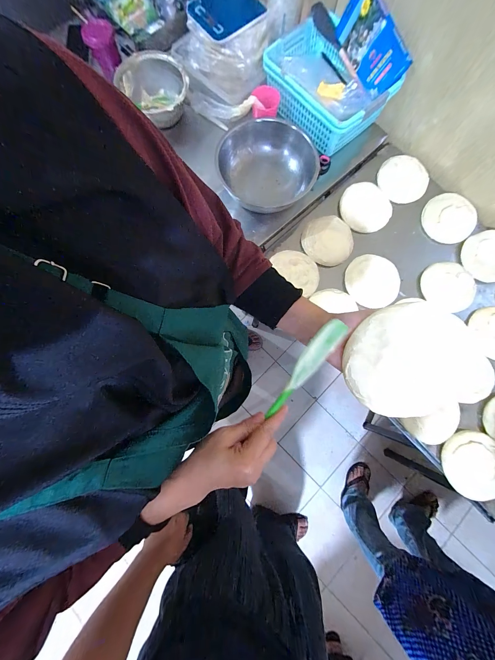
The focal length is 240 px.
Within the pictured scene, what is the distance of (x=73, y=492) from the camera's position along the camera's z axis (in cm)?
17.9

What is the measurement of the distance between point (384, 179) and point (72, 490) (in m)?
0.946

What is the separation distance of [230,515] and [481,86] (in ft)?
3.955

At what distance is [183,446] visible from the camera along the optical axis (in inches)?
10.06

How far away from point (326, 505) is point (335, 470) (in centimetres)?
16.3

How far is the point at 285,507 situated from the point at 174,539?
87.6 centimetres

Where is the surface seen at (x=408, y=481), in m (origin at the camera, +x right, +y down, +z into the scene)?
(0.800, 0.754, 1.194)

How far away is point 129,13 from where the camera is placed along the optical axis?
0.662m

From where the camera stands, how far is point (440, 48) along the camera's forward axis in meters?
0.555

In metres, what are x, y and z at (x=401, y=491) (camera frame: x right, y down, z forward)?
(0.753, 0.789, 1.178)

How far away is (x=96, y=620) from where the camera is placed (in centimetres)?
33.0

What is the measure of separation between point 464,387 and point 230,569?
71.3 centimetres

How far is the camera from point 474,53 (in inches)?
20.58

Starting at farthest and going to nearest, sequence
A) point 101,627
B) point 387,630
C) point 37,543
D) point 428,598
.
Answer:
point 387,630 → point 428,598 → point 101,627 → point 37,543

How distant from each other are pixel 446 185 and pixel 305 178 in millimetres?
443

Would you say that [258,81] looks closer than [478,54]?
No

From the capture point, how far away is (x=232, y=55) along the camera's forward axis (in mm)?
622

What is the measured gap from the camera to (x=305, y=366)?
10.96 inches

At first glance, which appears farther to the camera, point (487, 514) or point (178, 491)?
point (487, 514)

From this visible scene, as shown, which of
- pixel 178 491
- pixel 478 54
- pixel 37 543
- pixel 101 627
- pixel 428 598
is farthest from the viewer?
pixel 428 598

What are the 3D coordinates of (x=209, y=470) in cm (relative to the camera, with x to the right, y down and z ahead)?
(-4.3, 15.6, 26.6)

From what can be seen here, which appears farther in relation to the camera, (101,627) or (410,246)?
(410,246)

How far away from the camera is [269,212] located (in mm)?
657
